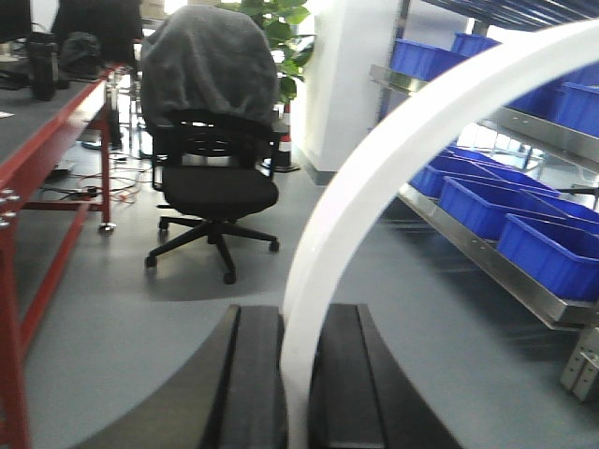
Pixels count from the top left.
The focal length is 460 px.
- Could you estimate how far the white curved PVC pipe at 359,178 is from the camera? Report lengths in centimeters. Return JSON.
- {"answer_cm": 8.7}
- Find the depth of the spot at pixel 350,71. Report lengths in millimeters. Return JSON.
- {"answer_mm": 3036}
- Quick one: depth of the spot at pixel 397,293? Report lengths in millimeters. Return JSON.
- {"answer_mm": 2198}
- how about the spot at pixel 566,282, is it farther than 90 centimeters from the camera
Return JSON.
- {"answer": true}
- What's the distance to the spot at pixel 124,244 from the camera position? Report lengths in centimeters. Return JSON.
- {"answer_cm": 231.1}
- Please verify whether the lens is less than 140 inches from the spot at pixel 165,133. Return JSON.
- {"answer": true}
